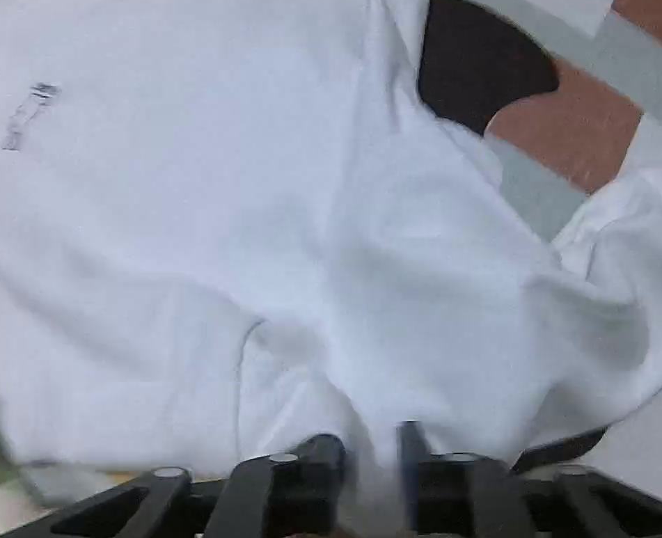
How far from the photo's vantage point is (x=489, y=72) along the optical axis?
0.24 metres

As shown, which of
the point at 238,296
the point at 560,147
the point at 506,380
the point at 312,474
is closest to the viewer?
the point at 312,474

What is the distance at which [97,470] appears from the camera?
0.17 metres

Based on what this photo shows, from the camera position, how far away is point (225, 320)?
0.19 metres

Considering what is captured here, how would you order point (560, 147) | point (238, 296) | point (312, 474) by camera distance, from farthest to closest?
point (560, 147), point (238, 296), point (312, 474)

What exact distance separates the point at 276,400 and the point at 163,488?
3.40 inches

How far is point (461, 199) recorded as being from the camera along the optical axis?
191mm

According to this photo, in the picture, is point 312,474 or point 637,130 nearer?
point 312,474

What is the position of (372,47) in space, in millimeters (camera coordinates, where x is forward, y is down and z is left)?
(237, -105, -19)

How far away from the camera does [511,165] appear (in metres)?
0.23

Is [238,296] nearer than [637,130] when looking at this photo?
Yes

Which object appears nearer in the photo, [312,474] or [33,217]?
[312,474]

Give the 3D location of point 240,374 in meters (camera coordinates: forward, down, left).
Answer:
(0.176, 0.035, 0.031)

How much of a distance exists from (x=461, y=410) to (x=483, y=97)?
154 millimetres

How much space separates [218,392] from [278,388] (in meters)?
0.02

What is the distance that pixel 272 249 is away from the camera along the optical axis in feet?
0.69

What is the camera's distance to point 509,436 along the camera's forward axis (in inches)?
6.17

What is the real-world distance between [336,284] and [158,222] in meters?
0.09

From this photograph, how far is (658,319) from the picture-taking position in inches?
7.90

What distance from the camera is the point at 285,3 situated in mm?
256

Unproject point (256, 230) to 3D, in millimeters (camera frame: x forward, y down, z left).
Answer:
(218, -16, 31)

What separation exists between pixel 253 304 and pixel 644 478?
0.18 meters

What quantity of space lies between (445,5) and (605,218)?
0.14 meters
